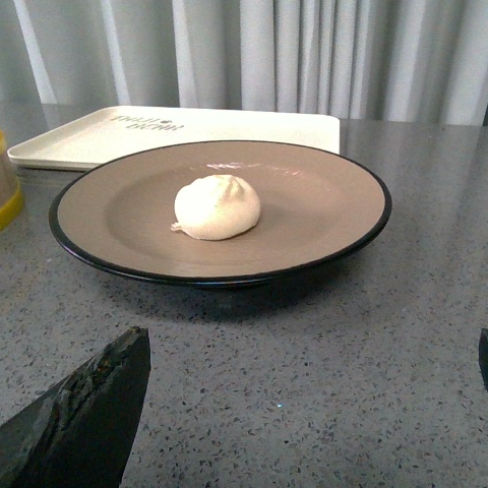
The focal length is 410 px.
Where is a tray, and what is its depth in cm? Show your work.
Location: (113, 132)
Opposite edges: (21, 144), (339, 121)
Apparent size = √((339 - 21)² + (144 - 121)²) = 319 px
Real size ≈ 43.4 cm
Distance from the camera = focal length × real size / apparent size = 410 × 43.4 / 319 = 55.8 cm
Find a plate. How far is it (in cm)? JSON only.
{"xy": [325, 205], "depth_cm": 30.2}
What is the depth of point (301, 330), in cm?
22.7
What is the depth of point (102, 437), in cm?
7.7
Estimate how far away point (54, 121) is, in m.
0.648
